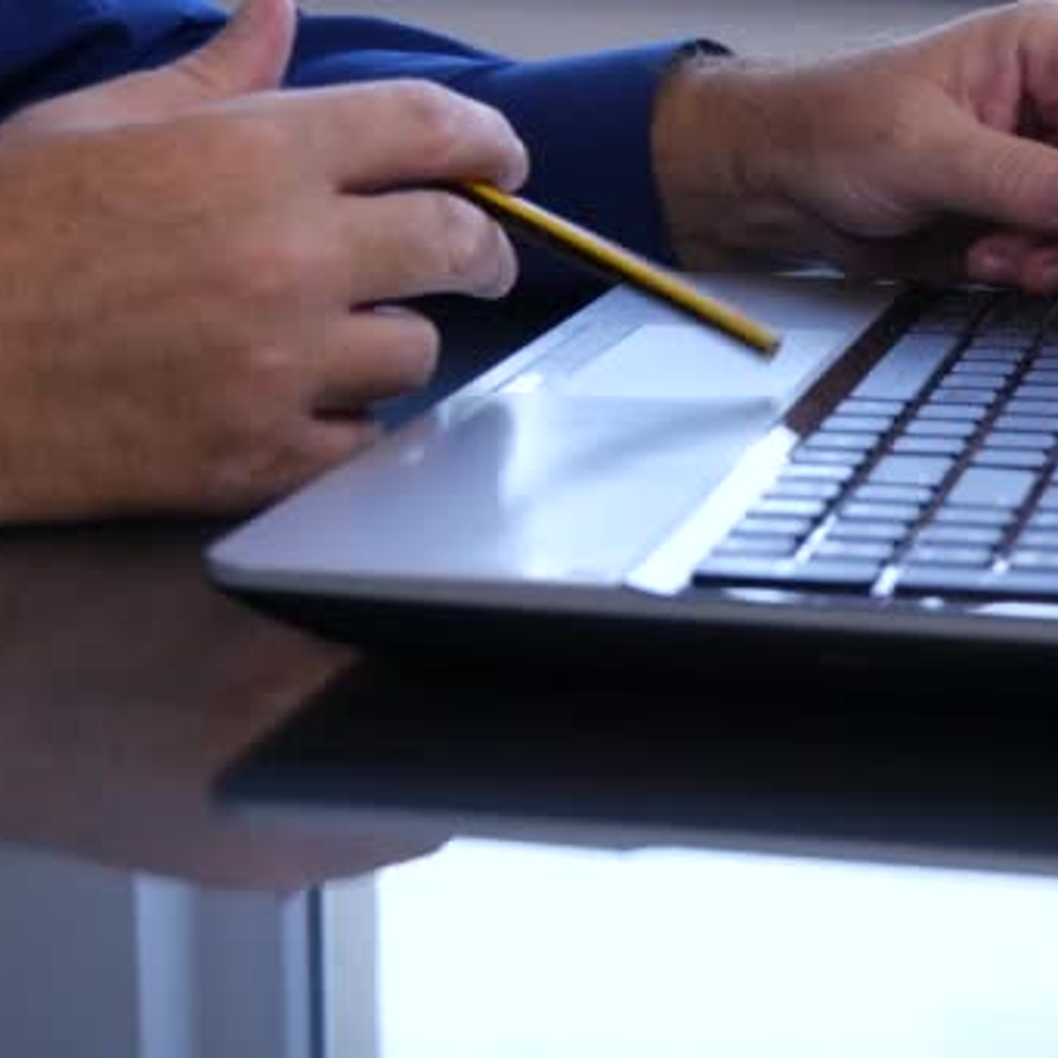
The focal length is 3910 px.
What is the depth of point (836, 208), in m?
1.478
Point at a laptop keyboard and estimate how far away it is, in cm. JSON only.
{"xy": [1047, 459], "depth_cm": 110.0}
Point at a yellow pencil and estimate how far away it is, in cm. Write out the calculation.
Position in the image: (620, 264)
Endpoints: (462, 184), (778, 344)
Apparent size = √((778 - 462)² + (344 - 184)²) = 354 px
True size ≈ 10.9 cm
Depth = focal length · true size / apparent size = 3910 · 10.9 / 354 = 120.4 cm
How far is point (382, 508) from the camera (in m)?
1.035
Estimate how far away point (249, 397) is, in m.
1.136
